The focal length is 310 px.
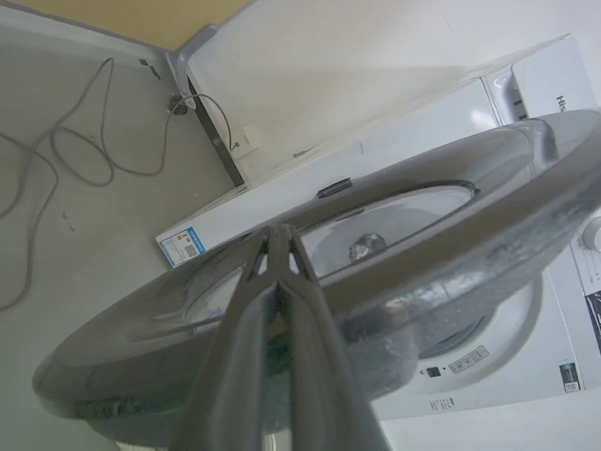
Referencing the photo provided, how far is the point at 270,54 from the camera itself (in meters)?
0.992

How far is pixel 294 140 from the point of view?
1059mm

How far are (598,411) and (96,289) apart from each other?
1.605 metres

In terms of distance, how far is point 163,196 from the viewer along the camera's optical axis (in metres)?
0.800

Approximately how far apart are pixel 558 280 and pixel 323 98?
2.546 feet

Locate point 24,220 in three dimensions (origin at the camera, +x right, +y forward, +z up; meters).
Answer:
(-0.487, 0.496, 0.009)

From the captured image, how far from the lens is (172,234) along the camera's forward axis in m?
0.702

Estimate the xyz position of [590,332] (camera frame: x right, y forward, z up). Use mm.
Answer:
(482, 515, -179)

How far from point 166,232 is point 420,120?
58.3 cm

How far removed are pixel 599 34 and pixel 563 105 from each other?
54.1cm

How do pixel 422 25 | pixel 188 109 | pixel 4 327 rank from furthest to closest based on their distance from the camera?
pixel 188 109
pixel 422 25
pixel 4 327

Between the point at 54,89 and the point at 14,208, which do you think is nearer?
the point at 14,208

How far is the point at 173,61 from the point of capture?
39.93 inches

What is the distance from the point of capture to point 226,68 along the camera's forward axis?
41.38 inches

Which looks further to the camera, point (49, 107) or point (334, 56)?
point (334, 56)

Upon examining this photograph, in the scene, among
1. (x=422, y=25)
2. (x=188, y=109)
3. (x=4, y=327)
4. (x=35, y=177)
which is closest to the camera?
(x=4, y=327)

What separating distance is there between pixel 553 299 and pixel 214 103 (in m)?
1.106

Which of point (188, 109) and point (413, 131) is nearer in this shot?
point (413, 131)

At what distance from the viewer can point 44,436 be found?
42.1 centimetres

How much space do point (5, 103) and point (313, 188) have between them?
2.020 feet

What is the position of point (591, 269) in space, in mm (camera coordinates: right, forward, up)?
(464, 495, -71)

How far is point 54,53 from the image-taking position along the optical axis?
655 mm

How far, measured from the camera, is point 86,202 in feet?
1.992
